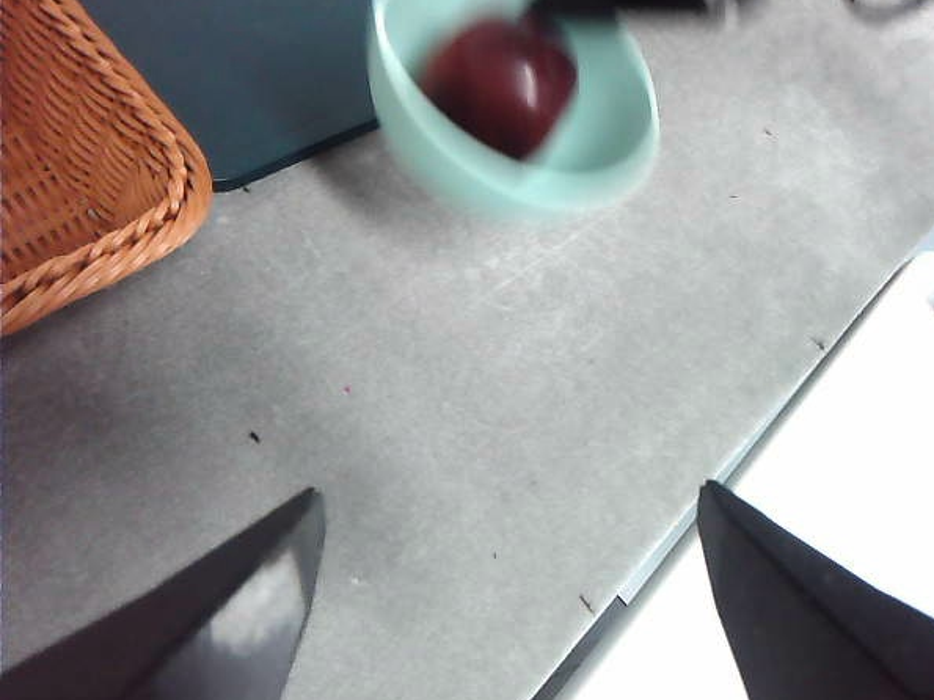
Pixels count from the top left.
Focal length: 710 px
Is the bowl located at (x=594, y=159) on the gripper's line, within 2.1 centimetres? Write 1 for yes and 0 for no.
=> 0
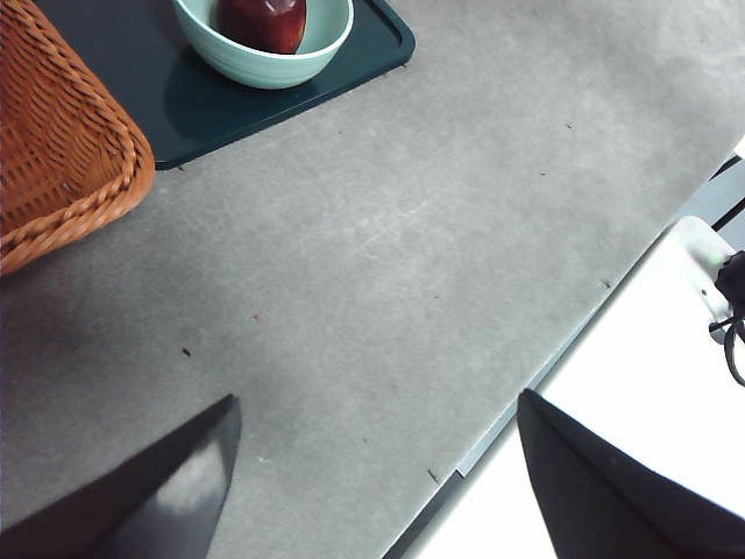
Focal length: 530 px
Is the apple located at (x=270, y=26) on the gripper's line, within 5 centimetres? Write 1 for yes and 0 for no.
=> 0
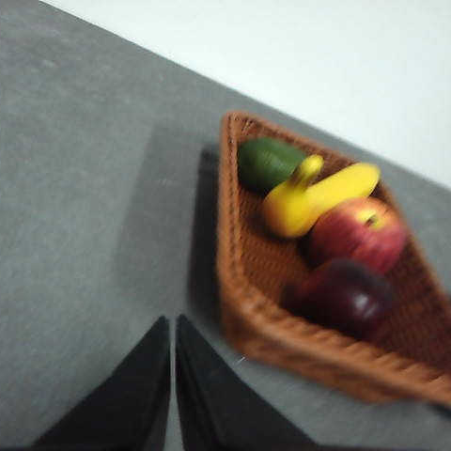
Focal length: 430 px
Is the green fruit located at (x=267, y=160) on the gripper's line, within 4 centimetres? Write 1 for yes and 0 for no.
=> 0
